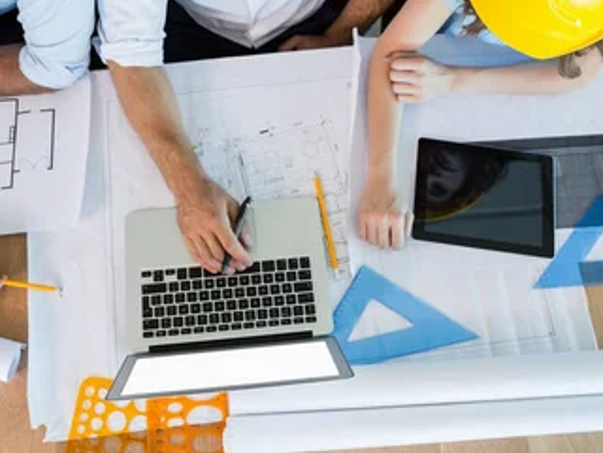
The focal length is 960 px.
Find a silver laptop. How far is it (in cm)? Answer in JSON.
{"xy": [228, 308], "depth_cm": 142.5}
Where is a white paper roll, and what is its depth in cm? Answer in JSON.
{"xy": [436, 423], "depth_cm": 132.7}
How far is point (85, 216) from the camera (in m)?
1.498
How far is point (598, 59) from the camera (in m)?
1.575
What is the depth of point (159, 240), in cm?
147.6
